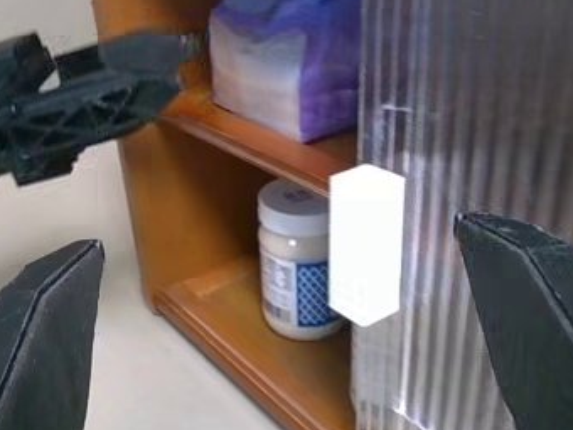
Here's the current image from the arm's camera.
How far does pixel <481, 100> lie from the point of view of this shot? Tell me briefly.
Pixel <481, 100> sits about 21.4 centimetres away.
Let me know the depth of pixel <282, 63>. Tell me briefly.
Roughly 31.0 centimetres from the viewpoint.
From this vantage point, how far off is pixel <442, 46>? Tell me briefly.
It's roughly 21.8 centimetres from the lens.
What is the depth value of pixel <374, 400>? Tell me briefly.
That's 29.4 centimetres.
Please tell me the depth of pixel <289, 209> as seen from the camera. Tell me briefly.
Approximately 36.6 centimetres.
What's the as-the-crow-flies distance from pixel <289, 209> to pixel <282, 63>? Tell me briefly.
8.8 centimetres
